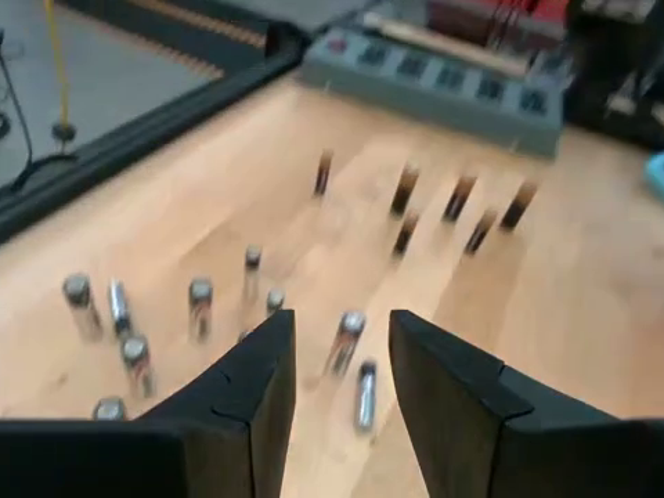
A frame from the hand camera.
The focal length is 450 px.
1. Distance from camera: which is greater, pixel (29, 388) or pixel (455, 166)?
pixel (455, 166)
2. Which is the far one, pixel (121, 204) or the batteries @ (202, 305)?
pixel (121, 204)
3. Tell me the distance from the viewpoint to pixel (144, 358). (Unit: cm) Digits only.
22.9
